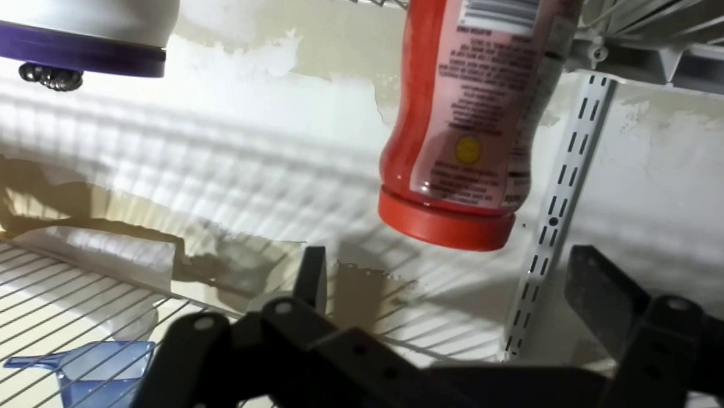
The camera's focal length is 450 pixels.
> If I drew a straight line from the spot at (697, 223) to the spot at (677, 196), how long would it be in cm? Tell me briefly.
approx 3.2 cm
> Depth of the spot at (163, 362) from the viewer in cm? Tell me briefly.
It's about 9.5 cm away.
> I want to know how far the spot at (335, 52) is from the camera. Measure in cm. Tell me briefly.
Roughly 49.5 cm.
> Depth-wise, the spot at (387, 298) or the spot at (632, 94): which comes first? Tell me briefly.
Closer: the spot at (632, 94)
> how far away is the spot at (677, 196) from the camera in this shot
Measure in cm. Tell me briefly.
It's 42.6 cm away.
> Distance of the spot at (697, 223) from camera < 32 cm? True or false?
False
> What depth does the camera see the spot at (700, 267) at in cm? Tell me briefly.
I'd say 43.3 cm.
